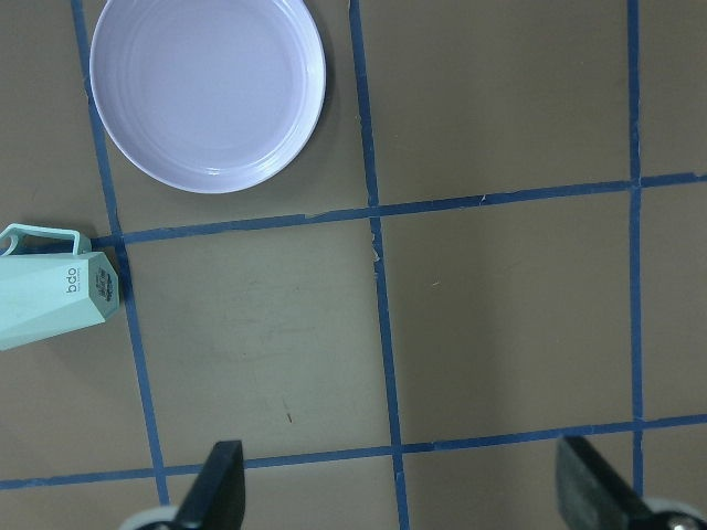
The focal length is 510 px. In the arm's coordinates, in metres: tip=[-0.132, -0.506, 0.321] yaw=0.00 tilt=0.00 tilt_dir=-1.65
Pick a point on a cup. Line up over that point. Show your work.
Cup: at (55, 293)
Going straight down, the gripper lands at: (372, 287)
Gap right in the picture ≈ -0.265 m
Gap up in the picture ≈ 0.011 m
Picture right, in the arm's axes = (cos(yaw), sin(yaw)) = (cos(0.00), sin(0.00)) = (1.000, 0.000)
Picture up, in the arm's axes = (-sin(yaw), cos(yaw)) = (0.000, 1.000)
Move = gap right * picture right + gap up * picture up = -0.265 * (1.000, 0.000) + 0.011 * (0.000, 1.000) = (-0.265, 0.011) m
Goal = tip + move = (-0.132, -0.506) + (-0.265, 0.011) = (-0.397, -0.495) m
Length of the move = sqrt((-0.265)^2 + 0.011^2) = 0.265 m
Lined up to begin with (within 0.02 m)? 0.265 >= 0.02, so no
